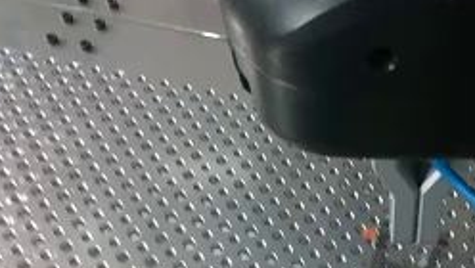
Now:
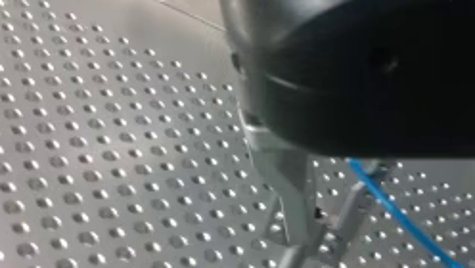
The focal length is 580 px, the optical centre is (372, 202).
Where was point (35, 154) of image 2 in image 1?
[180, 216]
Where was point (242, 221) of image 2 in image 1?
[339, 231]
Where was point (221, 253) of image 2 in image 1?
[330, 263]
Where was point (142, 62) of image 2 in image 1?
[230, 105]
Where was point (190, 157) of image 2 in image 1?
[288, 185]
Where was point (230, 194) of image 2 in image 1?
[325, 209]
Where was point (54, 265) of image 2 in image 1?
out of view
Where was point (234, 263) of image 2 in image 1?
out of view
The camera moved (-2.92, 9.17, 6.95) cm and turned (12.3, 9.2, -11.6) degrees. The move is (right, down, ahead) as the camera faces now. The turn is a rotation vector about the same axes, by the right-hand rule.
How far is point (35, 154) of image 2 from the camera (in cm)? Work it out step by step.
Same point in image 1: (180, 216)
Lens distortion: small
Corrected for the turn = (180, 216) rotated by (-12.3, -9.2, 11.6) degrees = (52, 295)
Shift in y = 295 − 154 = 141 px
Pixels from centre = 295 − 202 = 93 px
Depth = (focal length × move down − pixels from centre × move ahead) / shift = (580 × 9.17 − 93 × 6.95) / 141 = (5318.6 − 646.35) / 141 = 4672.25 / 141 = 33.1 cm
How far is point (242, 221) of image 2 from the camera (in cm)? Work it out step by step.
Same point in image 1: (339, 231)
Lens distortion: small
Corrected for the turn = (339, 231) rotated by (-12.3, -9.2, 11.6) degrees = (223, 343)
Shift in y = 343 − 221 = 122 px
Pixels from centre = 343 − 202 = 141 px
Depth = (focal length × move down − pixels from centre × move ahead) / shift = (580 × 9.17 − 141 × 6.95) / 122 = (5318.6 − 979.95) / 122 = 4338.65 / 122 = 35.6 cm
